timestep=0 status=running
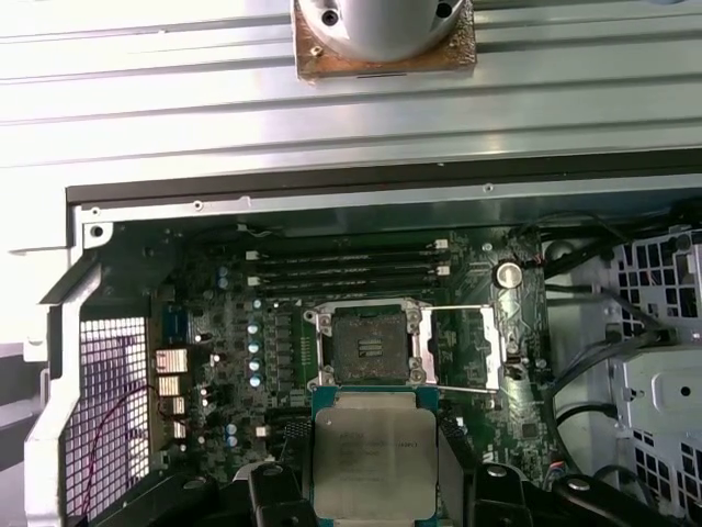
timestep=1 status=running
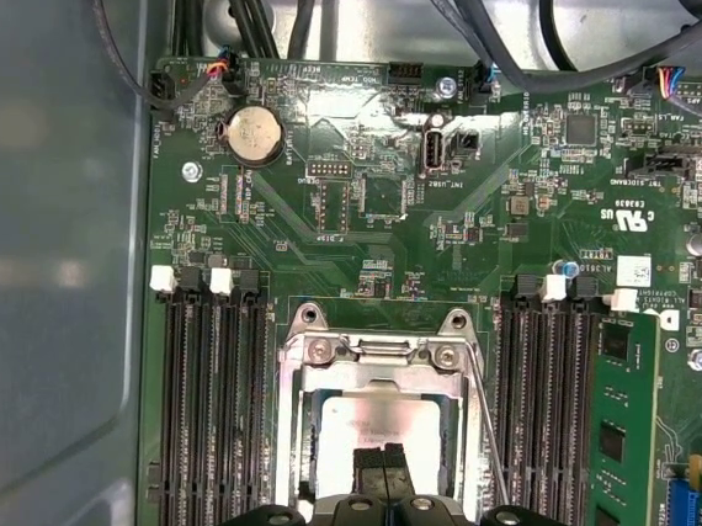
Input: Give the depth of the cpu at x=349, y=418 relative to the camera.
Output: around 17.5 centimetres
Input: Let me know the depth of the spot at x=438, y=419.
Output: around 17.5 centimetres
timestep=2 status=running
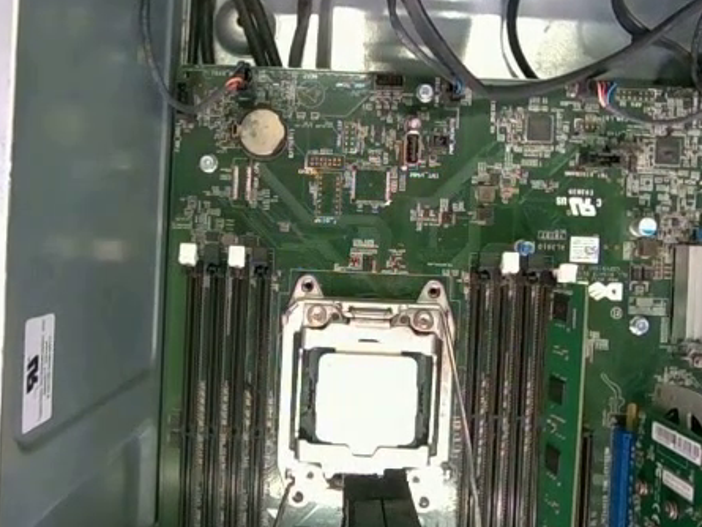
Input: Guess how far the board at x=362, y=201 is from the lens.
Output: around 27.7 centimetres
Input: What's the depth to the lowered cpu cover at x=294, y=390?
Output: around 27.6 centimetres
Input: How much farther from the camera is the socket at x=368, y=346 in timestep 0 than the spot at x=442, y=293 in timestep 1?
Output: 16.1 centimetres
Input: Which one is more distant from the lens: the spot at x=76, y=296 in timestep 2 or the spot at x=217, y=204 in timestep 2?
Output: the spot at x=217, y=204 in timestep 2
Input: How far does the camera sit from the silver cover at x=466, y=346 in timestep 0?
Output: around 34.5 centimetres
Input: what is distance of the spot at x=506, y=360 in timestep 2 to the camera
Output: around 27.6 centimetres
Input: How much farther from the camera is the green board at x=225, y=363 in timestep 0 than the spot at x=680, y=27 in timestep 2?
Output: 7.5 centimetres
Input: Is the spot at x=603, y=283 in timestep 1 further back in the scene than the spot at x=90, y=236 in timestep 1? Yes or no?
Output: yes
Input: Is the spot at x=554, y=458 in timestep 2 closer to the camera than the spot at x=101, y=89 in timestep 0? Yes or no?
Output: yes
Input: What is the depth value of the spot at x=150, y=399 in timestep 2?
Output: around 26.9 centimetres
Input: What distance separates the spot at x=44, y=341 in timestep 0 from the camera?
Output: around 21.8 centimetres
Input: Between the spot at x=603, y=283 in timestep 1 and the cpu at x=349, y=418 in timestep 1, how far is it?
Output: around 10.8 centimetres
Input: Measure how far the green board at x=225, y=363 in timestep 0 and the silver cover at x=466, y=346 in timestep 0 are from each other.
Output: around 19.3 centimetres
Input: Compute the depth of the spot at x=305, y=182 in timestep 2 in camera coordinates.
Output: around 27.7 centimetres
